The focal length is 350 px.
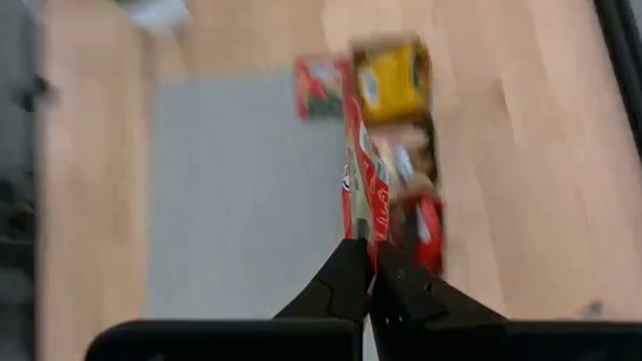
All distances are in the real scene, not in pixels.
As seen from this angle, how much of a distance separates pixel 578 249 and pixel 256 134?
37.9 cm

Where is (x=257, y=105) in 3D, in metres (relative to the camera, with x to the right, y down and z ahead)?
(-0.080, -0.095, 0.448)

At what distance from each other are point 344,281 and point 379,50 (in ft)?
1.12

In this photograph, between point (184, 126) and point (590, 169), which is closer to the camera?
point (590, 169)

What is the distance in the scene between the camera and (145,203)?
454 millimetres

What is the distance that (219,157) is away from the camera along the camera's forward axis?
44.5cm

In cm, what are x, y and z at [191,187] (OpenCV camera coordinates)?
(-16.3, 0.9, 44.5)

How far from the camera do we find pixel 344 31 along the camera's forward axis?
44.4cm

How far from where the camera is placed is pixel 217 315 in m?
0.41

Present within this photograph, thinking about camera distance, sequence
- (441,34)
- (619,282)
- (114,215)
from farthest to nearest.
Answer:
(114,215) → (441,34) → (619,282)

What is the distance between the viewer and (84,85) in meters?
0.51

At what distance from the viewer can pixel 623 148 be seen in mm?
357

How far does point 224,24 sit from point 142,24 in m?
0.10

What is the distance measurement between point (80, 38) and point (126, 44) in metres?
0.08

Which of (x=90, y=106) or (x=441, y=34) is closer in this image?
(x=441, y=34)

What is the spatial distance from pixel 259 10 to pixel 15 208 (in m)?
0.41

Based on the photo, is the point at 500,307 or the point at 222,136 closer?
the point at 500,307

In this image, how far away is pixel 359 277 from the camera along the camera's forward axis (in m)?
0.07

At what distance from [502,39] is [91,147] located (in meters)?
0.55

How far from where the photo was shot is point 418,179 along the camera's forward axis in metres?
0.32

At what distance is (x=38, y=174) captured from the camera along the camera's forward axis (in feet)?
1.62

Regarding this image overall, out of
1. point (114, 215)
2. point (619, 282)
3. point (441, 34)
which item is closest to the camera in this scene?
point (619, 282)

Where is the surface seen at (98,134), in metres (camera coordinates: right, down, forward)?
(-0.305, -0.063, 0.487)
